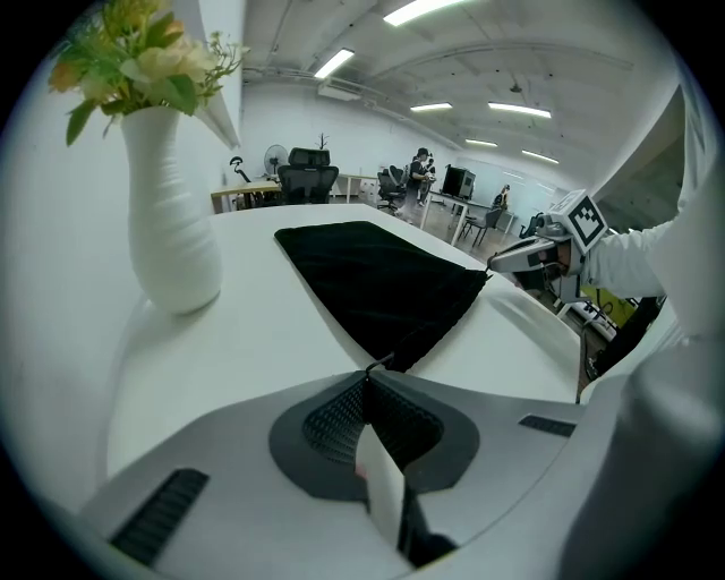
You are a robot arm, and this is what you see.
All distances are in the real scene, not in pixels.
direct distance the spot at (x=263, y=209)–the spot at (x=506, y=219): 6.63 m
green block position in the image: not in the image
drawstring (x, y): (x=380, y=361)
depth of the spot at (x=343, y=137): 3.35 m
